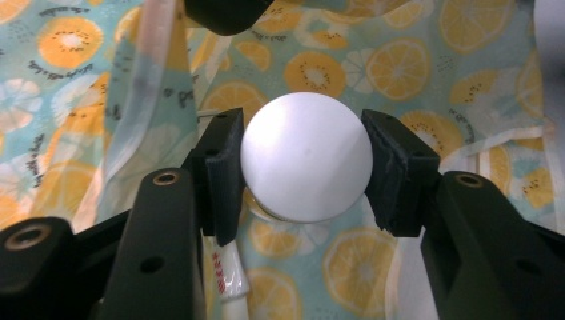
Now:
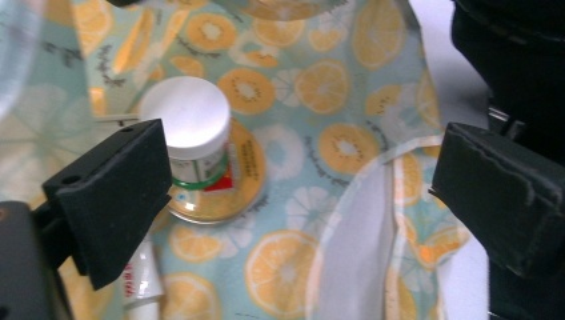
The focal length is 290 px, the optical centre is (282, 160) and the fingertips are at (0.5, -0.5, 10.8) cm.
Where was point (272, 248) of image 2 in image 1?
[349, 245]
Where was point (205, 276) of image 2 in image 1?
[285, 271]
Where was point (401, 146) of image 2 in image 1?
[492, 138]
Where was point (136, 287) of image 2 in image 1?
[227, 284]
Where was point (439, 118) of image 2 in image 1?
[542, 106]
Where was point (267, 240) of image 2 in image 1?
[343, 238]
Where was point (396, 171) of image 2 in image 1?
[482, 165]
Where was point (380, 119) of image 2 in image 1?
[468, 108]
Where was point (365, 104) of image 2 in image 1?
[451, 91]
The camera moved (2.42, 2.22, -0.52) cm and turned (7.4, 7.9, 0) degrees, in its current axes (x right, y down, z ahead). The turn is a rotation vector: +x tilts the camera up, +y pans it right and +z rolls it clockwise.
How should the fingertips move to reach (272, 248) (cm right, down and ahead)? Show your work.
In image 1: (349, 245)
Lens distortion: small
Corrected for the turn = (349, 245) rotated by (-7.4, -7.9, 0) degrees = (310, 285)
Parallax in x = 310 - 272 = 38 px
Pixels from centre = 310 - 282 = 28 px
Depth = (focal length × move right - pixels from centre × move ahead) / parallax = (290 × 2.42 - 28 × (-0.52)) / 38 = (701.8 - (-14.56)) / 38 = 716.36 / 38 = 18.9 cm
Right of the camera = (x - centre x) × depth / focal length = (272 - 282) × 18.9 / 290 = -0.7 cm
Down from the camera = (y - centre y) × depth / focal length = (248 - 160) × 18.9 / 290 = 5.7 cm
From the fingertips = (right, down, depth) - fingertips = (-0.7, 5.7, 18.9) - (0.5, -0.5, 10.8) = (-1.2, 6.2, 8.1) cm
Would closing now pinch that exact spot? no
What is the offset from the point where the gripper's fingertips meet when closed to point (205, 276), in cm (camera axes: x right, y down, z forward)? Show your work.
In image 1: (285, 271)
Lens distortion: small
Corrected for the turn = (285, 271) rotated by (-7.4, -7.9, 0) degrees = (244, 318)
Parallax in y = 318 - 276 = 42 px
Pixels from centre = 318 - 160 = 158 px
Depth = (focal length × move down - pixels from centre × move ahead) / parallax = (290 × 2.22 - 158 × (-0.52)) / 42 = (643.8 - (-82.16)) / 42 = 725.96 / 42 = 17.3 cm
Right of the camera = (x - centre x) × depth / focal length = (205 - 282) × 17.3 / 290 = -4.6 cm
Down from the camera = (y - centre y) × depth / focal length = (276 - 160) × 17.3 / 290 = 6.9 cm
From the fingertips = (right, down, depth) - fingertips = (-4.6, 6.9, 17.3) - (0.5, -0.5, 10.8) = (-5.1, 7.4, 6.5) cm
Would closing now pinch that exact spot? no
